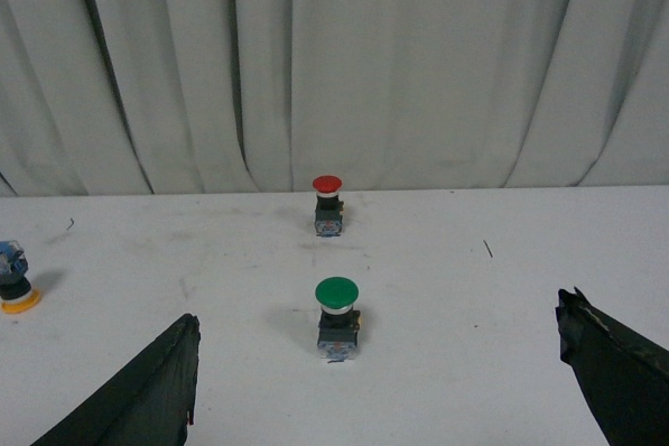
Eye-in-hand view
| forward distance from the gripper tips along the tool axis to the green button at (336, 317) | 0.22 m |
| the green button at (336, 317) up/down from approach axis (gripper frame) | 0.20 m down |
